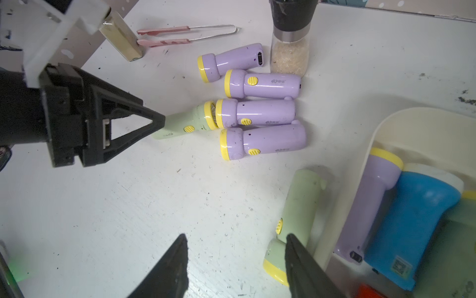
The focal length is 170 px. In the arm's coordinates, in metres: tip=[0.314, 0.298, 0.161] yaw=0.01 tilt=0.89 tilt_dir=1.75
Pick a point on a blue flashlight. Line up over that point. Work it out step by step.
Blue flashlight: pixel (412, 219)
Spot straight below the gripper: (258, 232)
Gap right in the picture ≈ 0.160 m
Gap up in the picture ≈ 0.015 m
Picture right, in the arm's axes = (cos(yaw), sin(yaw)) = (cos(0.01), sin(0.01)) = (1.000, 0.010)
Picture up, in the arm's axes = (-sin(yaw), cos(yaw)) = (-0.010, 1.000)
Move = gap right × picture right + gap up × picture up = 0.160 × (1.000, 0.010) + 0.015 × (-0.010, 1.000) = (0.160, 0.017) m
Target = tip + move = (0.314, 0.298) + (0.160, 0.017) = (0.474, 0.315) m
Length of the move = √(0.160² + 0.017²) = 0.161 m
Lined up to begin with (within 0.02 m)? 0.161 ≥ 0.02, so no
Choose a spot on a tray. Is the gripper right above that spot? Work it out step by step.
Tray: pixel (401, 116)
Spot straight below the gripper: (258, 232)
Gap right in the picture ≈ 0.162 m
Gap up in the picture ≈ 0.109 m
Picture right, in the arm's axes = (cos(yaw), sin(yaw)) = (cos(0.01), sin(0.01)) = (1.000, 0.010)
Picture up, in the arm's axes = (-sin(yaw), cos(yaw)) = (-0.010, 1.000)
Move = gap right × picture right + gap up × picture up = 0.162 × (1.000, 0.010) + 0.109 × (-0.010, 1.000) = (0.161, 0.111) m
Target = tip + move = (0.314, 0.298) + (0.161, 0.111) = (0.475, 0.409) m
Length of the move = √(0.161² + 0.111²) = 0.196 m
Lined up (within 0.02 m)? 0.196 ≥ 0.02, so no
